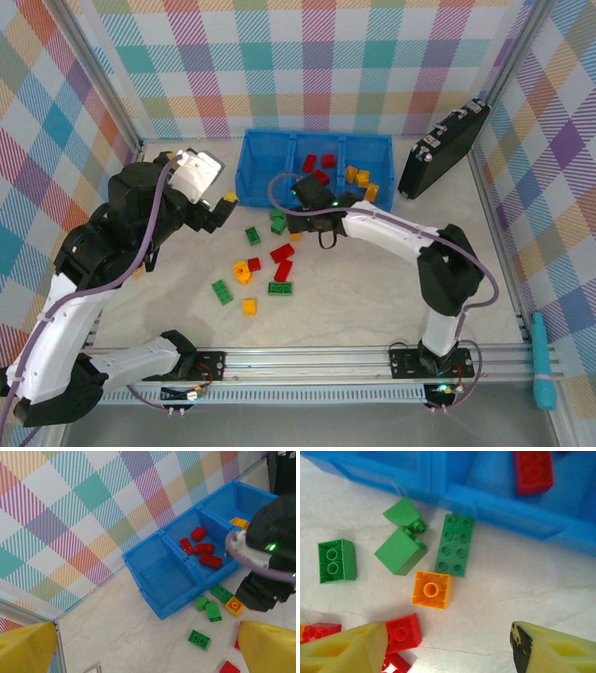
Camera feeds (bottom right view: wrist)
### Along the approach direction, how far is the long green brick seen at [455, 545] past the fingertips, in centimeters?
about 11.1 cm

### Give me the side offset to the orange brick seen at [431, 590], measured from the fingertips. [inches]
left by 0.6 in

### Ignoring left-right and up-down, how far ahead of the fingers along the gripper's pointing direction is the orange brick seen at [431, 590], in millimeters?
about 74 mm

